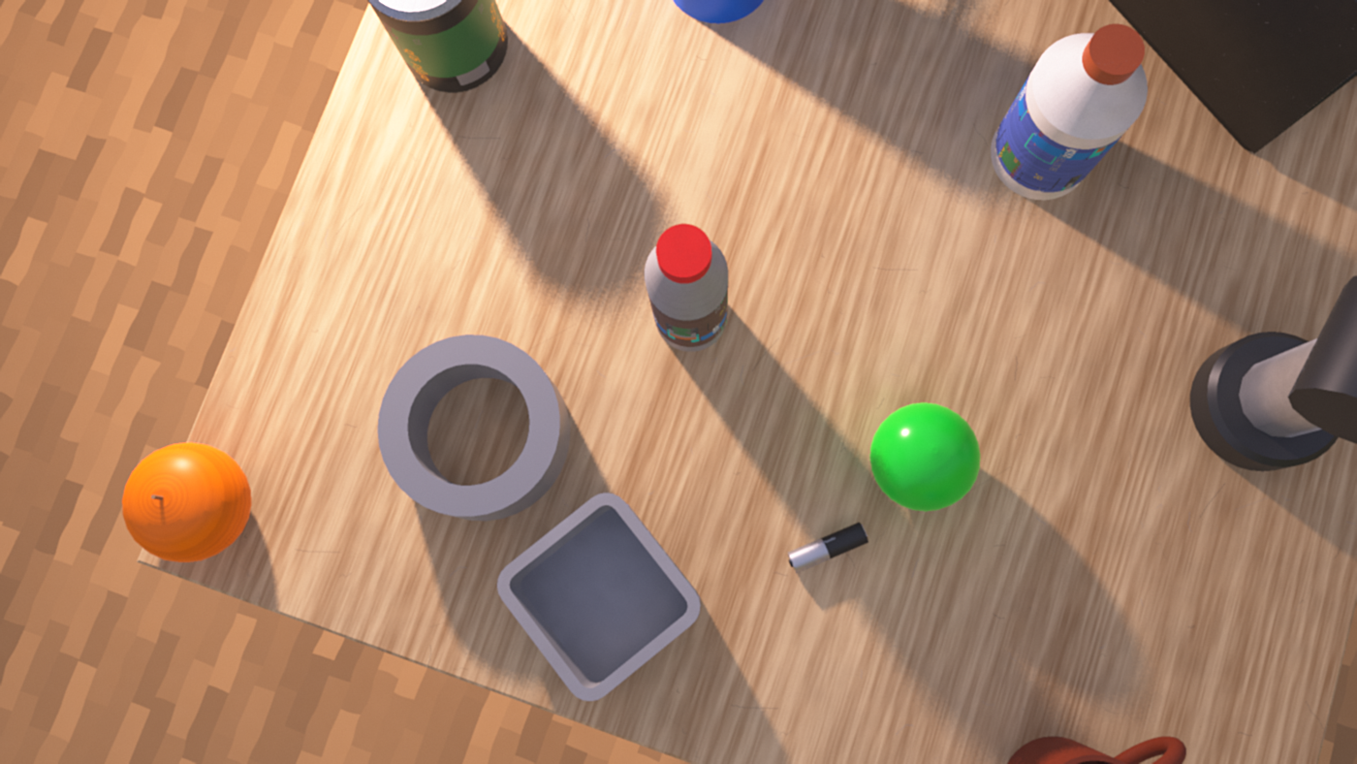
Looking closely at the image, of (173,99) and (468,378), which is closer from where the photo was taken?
(468,378)

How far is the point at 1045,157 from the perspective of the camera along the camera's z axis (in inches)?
27.49

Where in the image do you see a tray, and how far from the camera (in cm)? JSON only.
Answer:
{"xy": [598, 596], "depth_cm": 72.3}

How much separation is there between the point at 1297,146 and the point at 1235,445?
0.220 metres

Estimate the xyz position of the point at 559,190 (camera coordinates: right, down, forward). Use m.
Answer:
(-0.081, -0.131, 0.776)

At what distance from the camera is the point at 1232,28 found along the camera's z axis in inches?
26.51

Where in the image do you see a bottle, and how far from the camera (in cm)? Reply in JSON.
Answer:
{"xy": [687, 288], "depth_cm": 62.8}

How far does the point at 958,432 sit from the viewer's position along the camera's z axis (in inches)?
26.60

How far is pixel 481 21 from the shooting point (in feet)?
2.382

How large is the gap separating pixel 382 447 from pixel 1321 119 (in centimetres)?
65.6

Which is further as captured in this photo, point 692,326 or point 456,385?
point 456,385

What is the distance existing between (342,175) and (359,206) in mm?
26

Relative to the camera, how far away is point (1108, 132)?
2.152 feet

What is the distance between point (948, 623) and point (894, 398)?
5.78 inches

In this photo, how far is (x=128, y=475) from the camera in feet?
4.783

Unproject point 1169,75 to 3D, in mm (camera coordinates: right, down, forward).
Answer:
(335, -209, 774)

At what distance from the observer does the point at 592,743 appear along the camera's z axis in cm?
137.8

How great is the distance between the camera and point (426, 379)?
706 mm

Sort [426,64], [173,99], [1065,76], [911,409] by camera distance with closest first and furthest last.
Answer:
[1065,76] → [911,409] → [426,64] → [173,99]
